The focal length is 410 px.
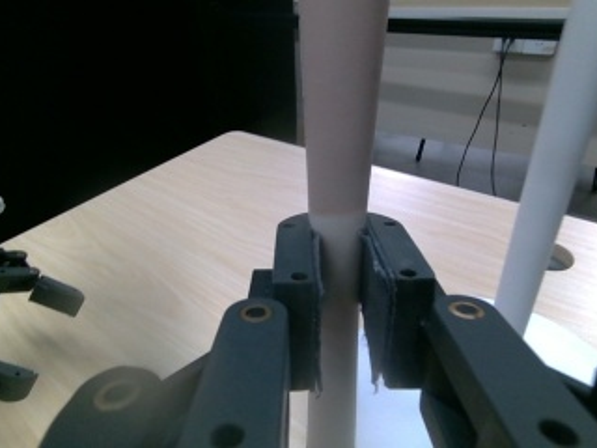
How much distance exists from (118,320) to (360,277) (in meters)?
0.356

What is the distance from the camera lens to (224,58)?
57.88 inches

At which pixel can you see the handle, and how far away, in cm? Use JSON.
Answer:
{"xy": [344, 140], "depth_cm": 8.4}

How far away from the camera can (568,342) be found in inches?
12.51

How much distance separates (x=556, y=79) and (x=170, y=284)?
1.234 feet

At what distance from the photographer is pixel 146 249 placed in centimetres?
48.0

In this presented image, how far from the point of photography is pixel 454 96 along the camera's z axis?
1.497m

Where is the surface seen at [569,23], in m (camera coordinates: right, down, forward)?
(0.097, -0.072, 0.144)

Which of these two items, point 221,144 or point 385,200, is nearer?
point 385,200

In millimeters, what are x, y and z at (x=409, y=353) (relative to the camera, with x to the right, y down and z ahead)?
(22, 25, 79)

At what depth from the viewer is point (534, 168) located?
0.175m

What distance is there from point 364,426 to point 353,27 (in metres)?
0.265

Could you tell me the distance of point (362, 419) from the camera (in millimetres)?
275

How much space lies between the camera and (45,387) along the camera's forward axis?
333mm

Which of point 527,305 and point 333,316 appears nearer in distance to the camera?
point 333,316

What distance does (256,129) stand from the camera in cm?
157.7

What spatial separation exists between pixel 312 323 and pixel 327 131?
3.9 centimetres

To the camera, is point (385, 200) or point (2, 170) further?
point (2, 170)
